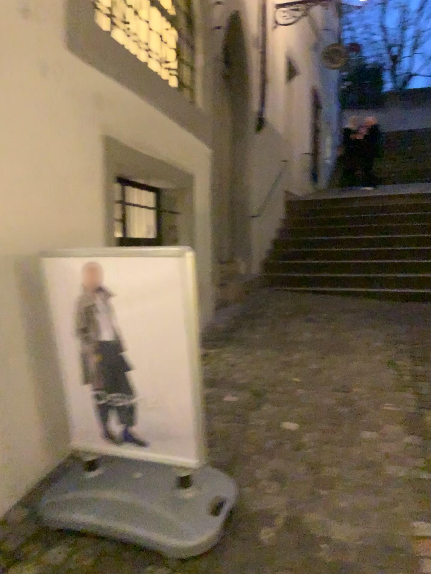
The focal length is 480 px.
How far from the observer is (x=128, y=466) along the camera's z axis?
2.05 meters

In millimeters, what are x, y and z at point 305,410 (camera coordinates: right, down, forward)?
(550, 787, 2916)

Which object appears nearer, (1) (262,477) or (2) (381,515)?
(2) (381,515)

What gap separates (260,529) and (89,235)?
1676mm

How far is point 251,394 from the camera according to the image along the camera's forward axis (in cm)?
316

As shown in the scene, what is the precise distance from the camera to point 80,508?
191 centimetres

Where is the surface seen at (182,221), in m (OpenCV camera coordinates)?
(-0.30, -0.53, 4.36)

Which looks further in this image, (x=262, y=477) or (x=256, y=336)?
(x=256, y=336)

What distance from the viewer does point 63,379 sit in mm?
2346

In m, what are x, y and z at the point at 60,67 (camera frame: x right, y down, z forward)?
(-0.75, -1.04, 2.33)

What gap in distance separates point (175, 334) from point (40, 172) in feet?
3.36

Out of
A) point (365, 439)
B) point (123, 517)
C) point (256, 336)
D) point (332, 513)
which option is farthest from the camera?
point (256, 336)

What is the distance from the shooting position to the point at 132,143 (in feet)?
10.2

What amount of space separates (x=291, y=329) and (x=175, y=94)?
2.33 meters

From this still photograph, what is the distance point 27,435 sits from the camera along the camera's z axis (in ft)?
6.99

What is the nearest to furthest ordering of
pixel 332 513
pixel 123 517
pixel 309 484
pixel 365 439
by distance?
pixel 123 517
pixel 332 513
pixel 309 484
pixel 365 439

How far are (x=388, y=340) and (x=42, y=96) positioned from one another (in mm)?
3298

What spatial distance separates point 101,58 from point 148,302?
5.35 ft

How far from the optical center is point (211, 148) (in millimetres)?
4844

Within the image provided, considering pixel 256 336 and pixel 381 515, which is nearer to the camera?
pixel 381 515

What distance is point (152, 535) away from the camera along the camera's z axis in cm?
178

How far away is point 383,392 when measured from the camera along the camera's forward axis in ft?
10.3

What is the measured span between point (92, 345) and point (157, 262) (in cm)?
48
